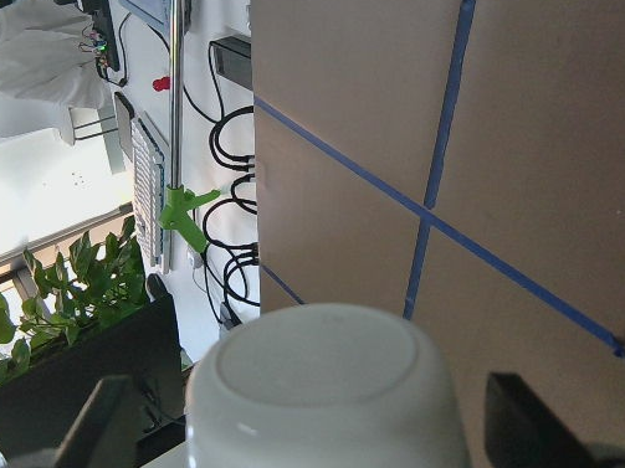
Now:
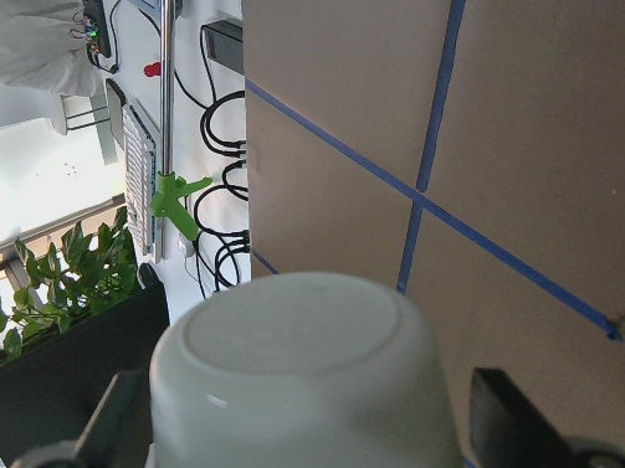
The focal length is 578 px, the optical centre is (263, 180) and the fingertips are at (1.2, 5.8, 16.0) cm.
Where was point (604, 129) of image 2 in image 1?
[608, 150]
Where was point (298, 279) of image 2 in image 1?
[318, 310]
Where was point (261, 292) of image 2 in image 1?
[284, 323]
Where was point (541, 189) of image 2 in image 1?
[547, 208]
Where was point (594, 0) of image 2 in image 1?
[597, 25]
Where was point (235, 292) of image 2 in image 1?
[260, 322]
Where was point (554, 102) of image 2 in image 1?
[560, 122]
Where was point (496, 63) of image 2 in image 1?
[502, 85]
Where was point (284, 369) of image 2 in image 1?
[310, 401]
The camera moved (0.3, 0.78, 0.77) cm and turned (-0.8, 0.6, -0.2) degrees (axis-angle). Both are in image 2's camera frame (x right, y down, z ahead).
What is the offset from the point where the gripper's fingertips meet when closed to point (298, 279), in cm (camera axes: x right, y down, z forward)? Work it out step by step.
Same point in image 1: (318, 310)
Lens distortion: small
Corrected for the turn = (318, 310) rotated by (0.8, -0.6, 0.2) degrees = (311, 302)
Disparity in y = 302 − 279 = 23 px
Pixels from centre = 302 − 180 = 122 px
Depth = (focal length × move down − pixels from centre × move ahead) ÷ disparity = (578 × 0.78 − 122 × 0.77) ÷ 23 = (450.84 − 93.94) ÷ 23 = 356.9 ÷ 23 = 15.5 cm
Right of the camera = (x − centre x) × depth ÷ focal length = (298 − 263) × 15.5 ÷ 578 = 0.9 cm
Down from the camera = (y − centre y) × depth ÷ focal length = (279 − 180) × 15.5 ÷ 578 = 2.7 cm
Offset = (right, down, depth) − fingertips = (0.9, 2.7, 15.5) − (1.2, 5.8, 16.0) = (-0.3, -3.1, -0.5) cm
Between the fingers? no
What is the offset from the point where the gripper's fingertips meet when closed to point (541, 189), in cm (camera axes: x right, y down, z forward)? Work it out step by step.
Same point in image 1: (547, 208)
Lens distortion: small
Corrected for the turn = (547, 208) rotated by (0.8, -0.6, 0.2) degrees = (539, 201)
Disparity in y = 201 − 189 = 12 px
Pixels from centre = 201 − 180 = 21 px
Depth = (focal length × move down − pixels from centre × move ahead) ÷ disparity = (578 × 0.78 − 21 × 0.77) ÷ 12 = (450.84 − 16.17) ÷ 12 = 434.67 ÷ 12 = 36.2 cm
Right of the camera = (x − centre x) × depth ÷ focal length = (541 − 263) × 36.2 ÷ 578 = 17.4 cm
Down from the camera = (y − centre y) × depth ÷ focal length = (189 − 180) × 36.2 ÷ 578 = 0.6 cm
Offset = (right, down, depth) − fingertips = (17.4, 0.6, 36.2) − (1.2, 5.8, 16.0) = (16.2, -5.2, 20.2) cm
Between the fingers? no
